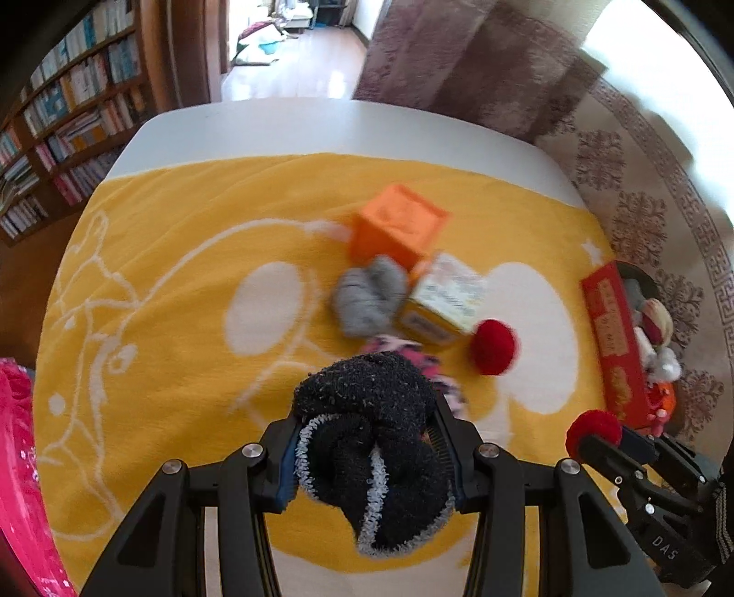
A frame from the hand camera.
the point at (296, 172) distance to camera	9.6 in
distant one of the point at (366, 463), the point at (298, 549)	The point at (298, 549)
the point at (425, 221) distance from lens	7.6 in
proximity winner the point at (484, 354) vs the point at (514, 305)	The point at (484, 354)
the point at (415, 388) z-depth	3.8 in
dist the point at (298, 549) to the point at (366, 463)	5.2 in
